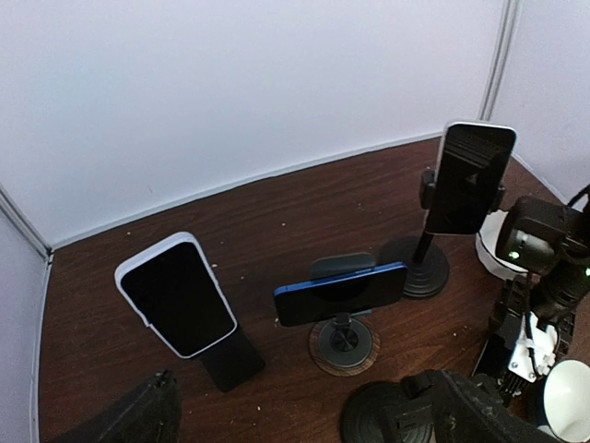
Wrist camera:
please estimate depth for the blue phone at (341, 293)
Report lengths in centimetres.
32.3
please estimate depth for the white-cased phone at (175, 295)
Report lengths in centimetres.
25.1
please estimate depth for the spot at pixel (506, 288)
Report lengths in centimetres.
34.1
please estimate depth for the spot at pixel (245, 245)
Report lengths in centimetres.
51.3
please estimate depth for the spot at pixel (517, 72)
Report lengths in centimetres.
59.7
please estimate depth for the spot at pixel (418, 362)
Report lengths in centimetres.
36.6
